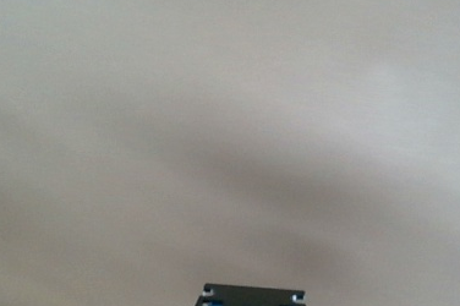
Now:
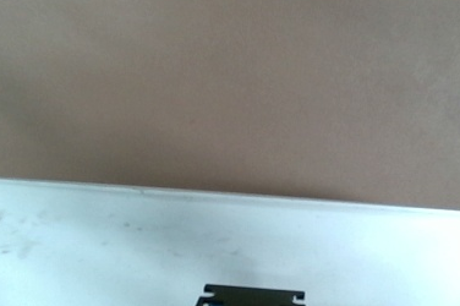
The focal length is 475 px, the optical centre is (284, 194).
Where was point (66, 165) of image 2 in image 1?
out of view
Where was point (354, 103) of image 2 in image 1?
[29, 169]
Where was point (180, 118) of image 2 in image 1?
out of view
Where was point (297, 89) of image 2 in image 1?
out of view
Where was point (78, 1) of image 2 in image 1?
out of view
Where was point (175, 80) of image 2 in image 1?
out of view
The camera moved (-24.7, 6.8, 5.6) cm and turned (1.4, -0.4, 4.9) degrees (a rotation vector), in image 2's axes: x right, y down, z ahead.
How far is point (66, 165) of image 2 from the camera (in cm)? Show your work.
Match in image 1: out of view, so can't triangulate
Depth ~ 34.6 cm
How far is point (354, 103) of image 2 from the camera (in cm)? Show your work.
Match in image 1: (29, 169)
Lens distortion: small
Corrected for the turn = (29, 169) rotated by (-1.4, 0.4, -4.9) degrees = (33, 202)
Parallax in x = 33 - 354 = -321 px
Pixels from centre = 33 - 284 = -251 px
Depth = (focal length * move right - pixels from centre * move ahead) / parallax = (475 * (-24.7) - (-251) * 5.6) / (-321) = (-11732.5 - (-1405.6)) / (-321) = -10326.9 / (-321) = 32.2 cm
